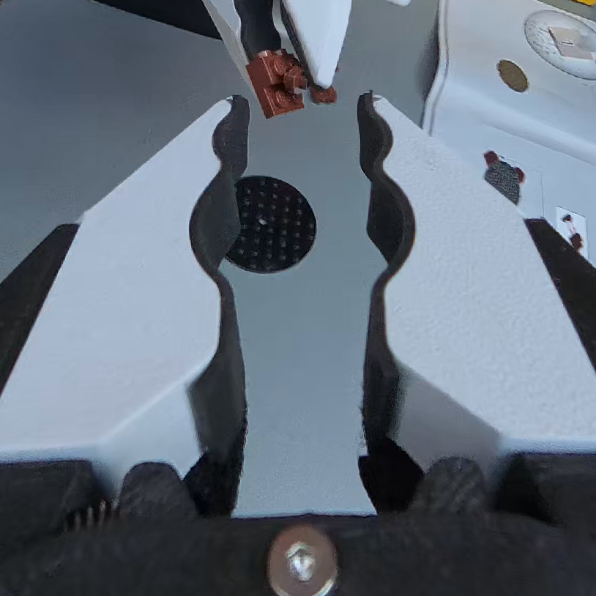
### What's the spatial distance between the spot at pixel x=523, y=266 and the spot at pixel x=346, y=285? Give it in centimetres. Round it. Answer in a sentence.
The 3D distance between the spot at pixel x=523, y=266 and the spot at pixel x=346, y=285 comes to 26 centimetres.

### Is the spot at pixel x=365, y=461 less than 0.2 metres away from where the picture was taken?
No

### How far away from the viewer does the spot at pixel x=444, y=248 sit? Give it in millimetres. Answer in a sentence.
The z-distance from the camera to the spot at pixel x=444, y=248 is 89 millimetres.

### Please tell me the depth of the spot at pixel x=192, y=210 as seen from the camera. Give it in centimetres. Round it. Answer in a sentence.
The depth of the spot at pixel x=192, y=210 is 10 centimetres.

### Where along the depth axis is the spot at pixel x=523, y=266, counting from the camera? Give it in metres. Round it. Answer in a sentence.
In camera coordinates, the spot at pixel x=523, y=266 has a depth of 0.09 metres.

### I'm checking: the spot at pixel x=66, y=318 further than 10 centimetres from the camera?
No

